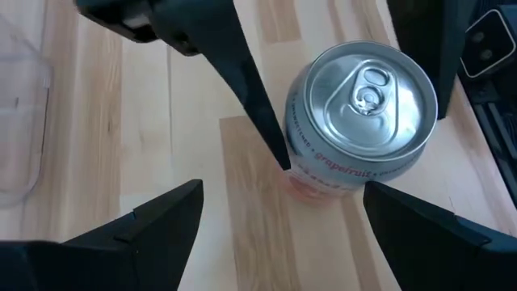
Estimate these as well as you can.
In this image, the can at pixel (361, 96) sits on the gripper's right.
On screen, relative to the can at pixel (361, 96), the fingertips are lower.
